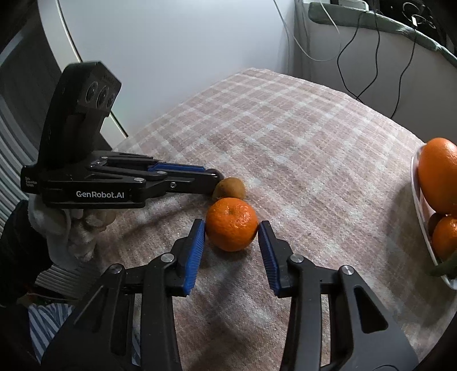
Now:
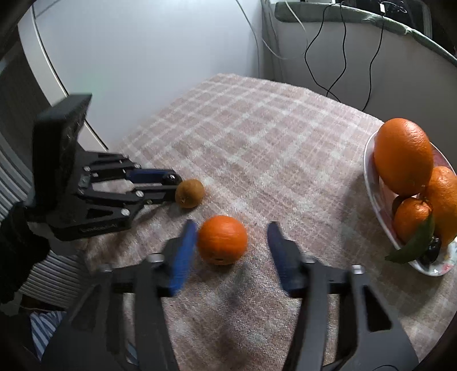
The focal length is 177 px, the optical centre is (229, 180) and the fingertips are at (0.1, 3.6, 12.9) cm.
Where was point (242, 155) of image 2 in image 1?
[290, 156]
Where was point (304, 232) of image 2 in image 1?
[355, 244]
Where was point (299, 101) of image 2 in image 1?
[340, 105]
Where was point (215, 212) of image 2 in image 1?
[264, 218]
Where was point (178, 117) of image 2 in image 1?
[211, 107]
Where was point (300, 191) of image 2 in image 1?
[350, 201]
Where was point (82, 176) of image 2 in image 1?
[98, 160]
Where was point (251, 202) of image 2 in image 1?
[303, 210]
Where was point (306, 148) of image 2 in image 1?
[353, 156]
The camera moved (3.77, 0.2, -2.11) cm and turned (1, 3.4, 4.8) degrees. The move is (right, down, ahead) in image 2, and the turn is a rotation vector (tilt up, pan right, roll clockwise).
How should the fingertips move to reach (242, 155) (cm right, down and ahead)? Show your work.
Match in image 1: (290, 156)
Lens distortion: too large to triangulate
Depth ≈ 20.8 cm
Right of the camera = (x - centre x) * depth / focal length = (242 - 229) * 20.8 / 177 = 1.5 cm
Down from the camera = (y - centre y) * depth / focal length = (155 - 180) * 20.8 / 177 = -2.9 cm
From the fingertips = (right, down, depth) - fingertips = (1.5, -2.9, 20.8) - (0.1, 3.6, 12.9) = (1.4, -6.5, 7.9) cm
Would the fingertips close on that exact spot? no
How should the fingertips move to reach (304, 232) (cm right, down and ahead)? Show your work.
Match in image 1: (355, 244)
Lens distortion: too large to triangulate
Depth ≈ 13.8 cm
Right of the camera ≈ 6.4 cm
Down from the camera ≈ 4.5 cm
From the fingertips = (right, down, depth) - fingertips = (6.4, 4.5, 13.8) - (0.1, 3.6, 12.9) = (6.3, 0.9, 0.9) cm
Would the fingertips close on that exact spot? no
